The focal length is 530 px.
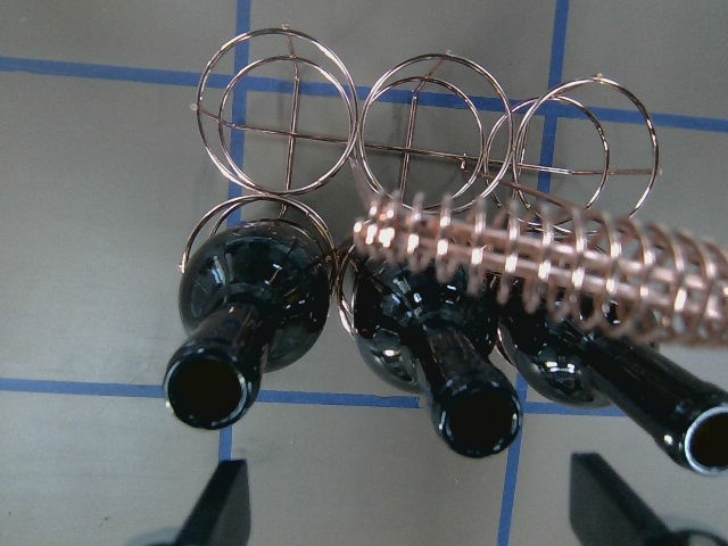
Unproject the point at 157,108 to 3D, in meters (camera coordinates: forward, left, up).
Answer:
(0.382, 0.155, 0.117)

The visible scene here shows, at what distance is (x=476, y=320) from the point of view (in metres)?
0.241

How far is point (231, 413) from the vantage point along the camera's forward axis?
0.159 m

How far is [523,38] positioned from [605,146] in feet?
0.356

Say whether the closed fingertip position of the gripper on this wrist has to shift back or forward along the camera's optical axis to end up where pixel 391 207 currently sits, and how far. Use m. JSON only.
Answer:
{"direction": "forward", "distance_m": 0.026}

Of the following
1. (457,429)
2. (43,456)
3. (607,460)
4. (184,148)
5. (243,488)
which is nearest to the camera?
(243,488)

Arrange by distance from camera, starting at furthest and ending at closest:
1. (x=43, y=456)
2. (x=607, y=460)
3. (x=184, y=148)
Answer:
(x=607, y=460) > (x=43, y=456) > (x=184, y=148)

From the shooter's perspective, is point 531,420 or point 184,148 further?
point 531,420

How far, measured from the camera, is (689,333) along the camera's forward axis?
0.622 ft

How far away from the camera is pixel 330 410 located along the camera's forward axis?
0.424 metres

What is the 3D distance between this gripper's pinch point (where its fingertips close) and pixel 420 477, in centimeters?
30.1

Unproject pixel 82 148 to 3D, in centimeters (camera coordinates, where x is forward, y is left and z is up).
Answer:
(38.3, 21.0, 8.9)

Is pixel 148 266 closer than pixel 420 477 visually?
Yes

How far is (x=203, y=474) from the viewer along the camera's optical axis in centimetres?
42.5

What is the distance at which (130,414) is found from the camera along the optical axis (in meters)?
0.414

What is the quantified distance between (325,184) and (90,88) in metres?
0.182

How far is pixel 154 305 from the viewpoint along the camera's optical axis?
1.321ft

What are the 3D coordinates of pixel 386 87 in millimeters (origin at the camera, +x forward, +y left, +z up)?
(386, -11, 134)

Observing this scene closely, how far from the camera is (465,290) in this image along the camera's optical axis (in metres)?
0.246

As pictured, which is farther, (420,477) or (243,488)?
(420,477)

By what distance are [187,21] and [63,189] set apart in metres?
0.153

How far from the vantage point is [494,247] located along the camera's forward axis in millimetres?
181

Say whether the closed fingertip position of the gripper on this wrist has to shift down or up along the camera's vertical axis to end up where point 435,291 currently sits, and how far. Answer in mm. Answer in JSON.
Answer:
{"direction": "up", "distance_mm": 50}

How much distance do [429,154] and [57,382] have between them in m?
0.337

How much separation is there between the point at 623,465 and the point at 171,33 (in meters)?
0.499

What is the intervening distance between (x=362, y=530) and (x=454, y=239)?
0.348 m

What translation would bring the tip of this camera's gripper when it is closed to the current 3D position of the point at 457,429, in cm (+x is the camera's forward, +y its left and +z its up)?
(1.1, -1.7, 0.8)
